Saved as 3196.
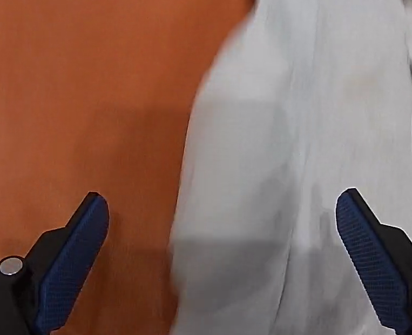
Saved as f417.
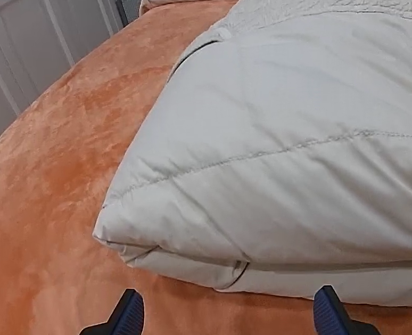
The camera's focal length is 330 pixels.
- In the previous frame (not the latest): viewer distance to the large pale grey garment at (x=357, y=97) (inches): 6.7
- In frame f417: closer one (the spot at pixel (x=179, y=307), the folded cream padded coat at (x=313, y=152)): folded cream padded coat at (x=313, y=152)
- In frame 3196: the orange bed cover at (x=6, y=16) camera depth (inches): 6.0
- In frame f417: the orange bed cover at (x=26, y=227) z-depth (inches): 11.5
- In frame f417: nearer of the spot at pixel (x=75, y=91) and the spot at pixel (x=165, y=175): spot at pixel (x=165, y=175)
